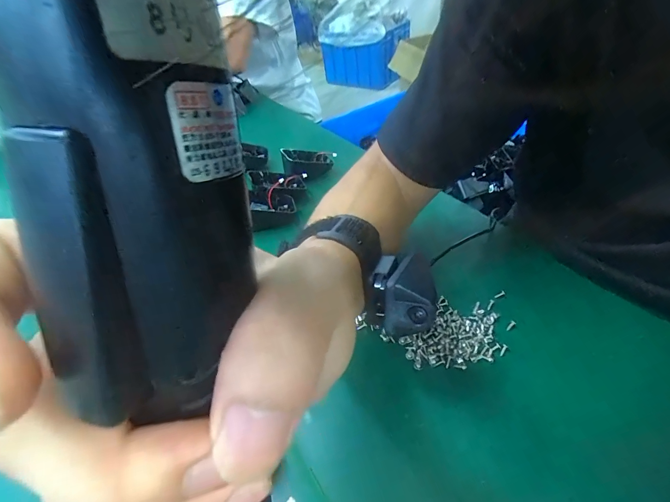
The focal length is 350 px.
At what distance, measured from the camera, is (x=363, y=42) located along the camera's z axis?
254.4cm

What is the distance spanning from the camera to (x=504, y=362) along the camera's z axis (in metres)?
0.265

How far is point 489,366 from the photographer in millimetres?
262

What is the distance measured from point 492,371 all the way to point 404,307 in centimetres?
11.6

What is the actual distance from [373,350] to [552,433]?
12.8 cm

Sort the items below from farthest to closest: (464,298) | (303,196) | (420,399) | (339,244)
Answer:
(303,196) > (464,298) > (420,399) > (339,244)

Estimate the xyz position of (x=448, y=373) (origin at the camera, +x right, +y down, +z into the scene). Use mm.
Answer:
(84, 90, 261)

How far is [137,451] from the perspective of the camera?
0.234 feet

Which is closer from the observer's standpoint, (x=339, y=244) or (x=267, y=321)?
(x=267, y=321)

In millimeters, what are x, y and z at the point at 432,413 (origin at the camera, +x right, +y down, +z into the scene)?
(68, 114, 248)

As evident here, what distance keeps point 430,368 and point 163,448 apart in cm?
22.3

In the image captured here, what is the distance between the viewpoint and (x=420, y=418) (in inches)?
9.68

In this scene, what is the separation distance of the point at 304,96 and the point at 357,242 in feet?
3.018

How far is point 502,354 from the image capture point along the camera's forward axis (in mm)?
268

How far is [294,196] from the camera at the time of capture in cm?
44.7

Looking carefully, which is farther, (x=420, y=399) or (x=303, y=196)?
(x=303, y=196)

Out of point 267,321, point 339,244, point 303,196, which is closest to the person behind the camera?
point 267,321

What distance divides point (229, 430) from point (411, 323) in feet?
0.463

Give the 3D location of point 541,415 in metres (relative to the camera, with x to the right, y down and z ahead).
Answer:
(0.140, 0.112, 0.240)

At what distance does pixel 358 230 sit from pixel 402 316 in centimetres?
5.8

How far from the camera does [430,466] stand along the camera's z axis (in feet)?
0.749

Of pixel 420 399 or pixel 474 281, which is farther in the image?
pixel 474 281

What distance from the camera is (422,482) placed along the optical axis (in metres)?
0.223
